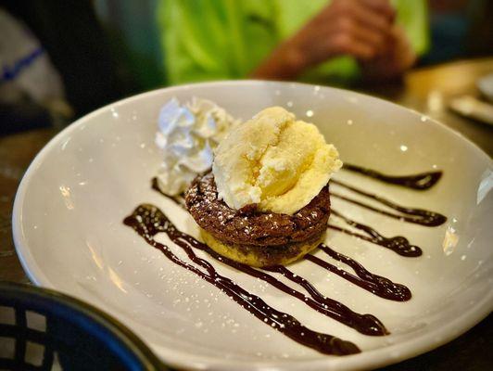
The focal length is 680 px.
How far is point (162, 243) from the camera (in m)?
0.384
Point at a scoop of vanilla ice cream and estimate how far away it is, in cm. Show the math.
Pixel: (273, 162)
Endpoints: (213, 172), (337, 153)
Size in the image = sqrt((337 - 213)**2 + (172 - 153)**2) = 125 px
True size ~ 6.8 cm
Depth = focal length * true size / size in the image = 680 * 6.8 / 125 = 37.0 cm
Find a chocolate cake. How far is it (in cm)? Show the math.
Pixel: (256, 226)
Endpoints: (191, 213), (322, 237)
Size in the image = sqrt((322 - 191)**2 + (237 - 213)**2) = 133 px
True size ~ 7.1 cm
Depth = focal length * true size / size in the image = 680 * 7.1 / 133 = 36.3 cm
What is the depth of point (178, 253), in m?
0.378
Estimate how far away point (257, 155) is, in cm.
36.4
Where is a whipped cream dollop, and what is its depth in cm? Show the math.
Pixel: (188, 141)
Endpoints: (166, 193), (207, 100)
Size in the image = sqrt((207 - 166)**2 + (193 - 100)**2) = 102 px
True size ~ 6.3 cm
Depth = focal length * true size / size in the image = 680 * 6.3 / 102 = 42.0 cm
